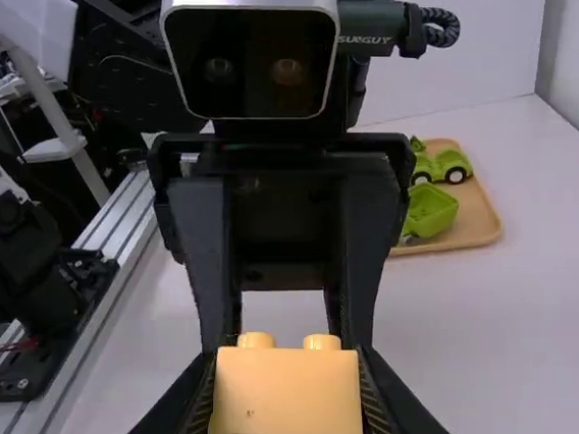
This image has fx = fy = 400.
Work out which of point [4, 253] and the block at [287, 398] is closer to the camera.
the block at [287, 398]

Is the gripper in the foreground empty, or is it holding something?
Holding something

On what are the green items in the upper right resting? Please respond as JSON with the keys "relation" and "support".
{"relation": "on", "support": "wooden tray"}

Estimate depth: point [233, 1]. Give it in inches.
about 3.6 inches

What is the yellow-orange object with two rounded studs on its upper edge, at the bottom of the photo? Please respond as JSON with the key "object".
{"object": "toy building block"}

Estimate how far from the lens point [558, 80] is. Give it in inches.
about 27.9 inches

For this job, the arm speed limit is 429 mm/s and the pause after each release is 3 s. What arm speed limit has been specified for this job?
429 mm/s

